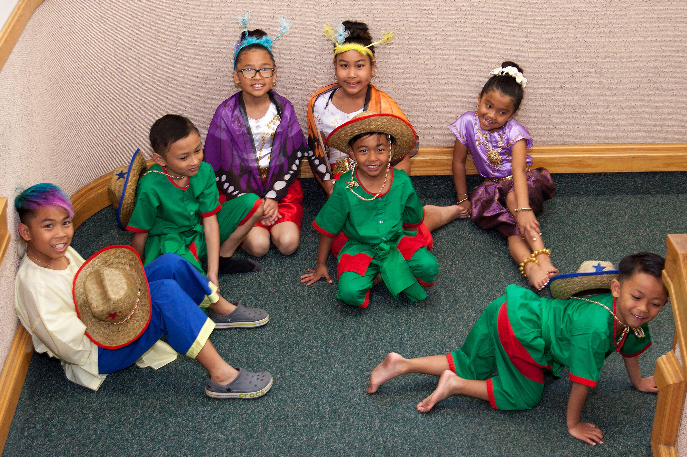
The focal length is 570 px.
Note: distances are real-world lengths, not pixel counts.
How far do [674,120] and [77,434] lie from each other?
3190mm

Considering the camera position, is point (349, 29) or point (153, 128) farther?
point (349, 29)

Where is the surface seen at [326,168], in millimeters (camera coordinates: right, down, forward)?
(-82, -291, 2748)

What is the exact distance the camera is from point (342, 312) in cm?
232

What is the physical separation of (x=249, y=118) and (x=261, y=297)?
83 centimetres

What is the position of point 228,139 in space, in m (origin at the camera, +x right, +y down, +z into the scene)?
(-0.53, -0.41, 2.61)

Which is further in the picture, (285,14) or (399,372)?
(285,14)

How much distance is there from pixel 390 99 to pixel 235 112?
749 mm

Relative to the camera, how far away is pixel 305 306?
7.70ft

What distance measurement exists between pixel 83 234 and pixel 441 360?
69.3 inches

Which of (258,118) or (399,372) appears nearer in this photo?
(399,372)

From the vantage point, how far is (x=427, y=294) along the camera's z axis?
2.41 m

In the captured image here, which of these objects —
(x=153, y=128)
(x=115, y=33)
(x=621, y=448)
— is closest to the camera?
(x=621, y=448)

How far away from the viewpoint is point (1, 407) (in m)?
1.81

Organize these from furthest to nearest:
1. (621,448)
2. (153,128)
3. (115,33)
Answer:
(115,33)
(153,128)
(621,448)

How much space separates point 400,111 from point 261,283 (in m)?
1.06

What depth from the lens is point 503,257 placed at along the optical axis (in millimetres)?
2604

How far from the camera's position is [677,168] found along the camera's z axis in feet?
10.3

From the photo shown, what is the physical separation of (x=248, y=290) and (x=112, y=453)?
0.84 m

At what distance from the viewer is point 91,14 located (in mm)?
2518

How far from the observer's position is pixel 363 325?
2258 mm

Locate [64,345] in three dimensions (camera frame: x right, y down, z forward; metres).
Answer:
(-0.87, 0.37, 1.78)

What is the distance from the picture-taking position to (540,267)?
2467 millimetres
